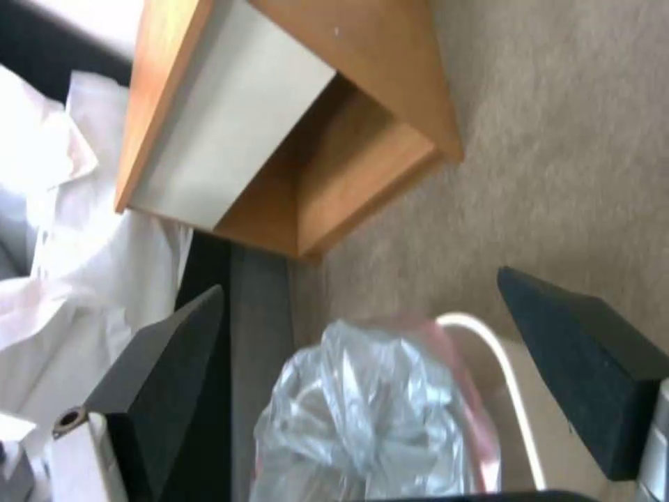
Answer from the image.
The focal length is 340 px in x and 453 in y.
> Which is at less depth: the bag at <369, 411> or the table at <230, 126>?
the bag
> Less than 4 centimetres between the lens and the surface at <83, 474>?
no
> I want the one farther from the camera, the surface at <413, 261> or the surface at <196, 94>.
the surface at <413, 261>
> Let me know the depth of the surface at <140, 192>. In cm, please.
52.2 centimetres
